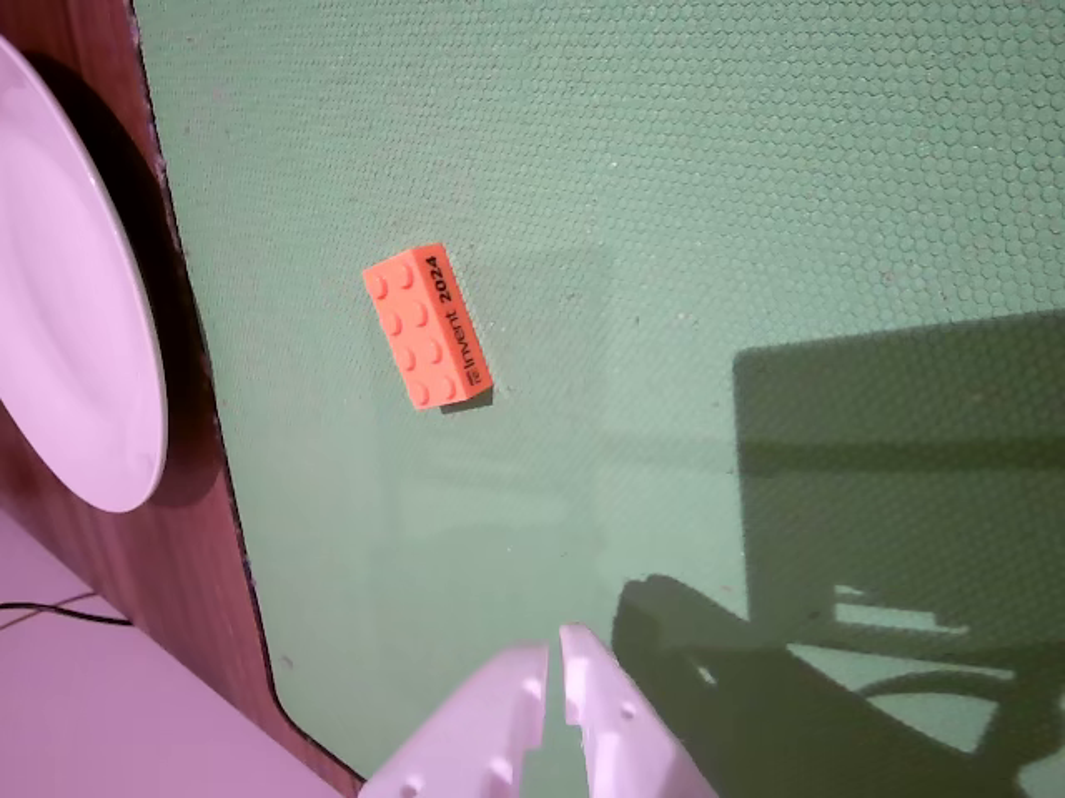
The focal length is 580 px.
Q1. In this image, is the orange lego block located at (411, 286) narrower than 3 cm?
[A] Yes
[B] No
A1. A

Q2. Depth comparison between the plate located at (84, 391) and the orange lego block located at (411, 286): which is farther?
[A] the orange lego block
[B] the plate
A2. B

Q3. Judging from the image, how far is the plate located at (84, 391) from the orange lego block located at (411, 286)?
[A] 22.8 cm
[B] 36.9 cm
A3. A

